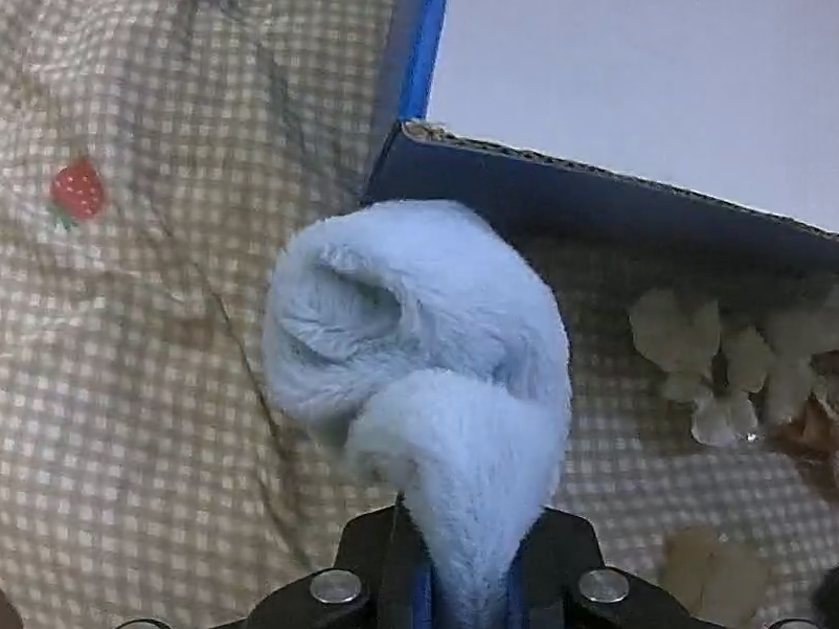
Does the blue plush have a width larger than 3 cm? yes
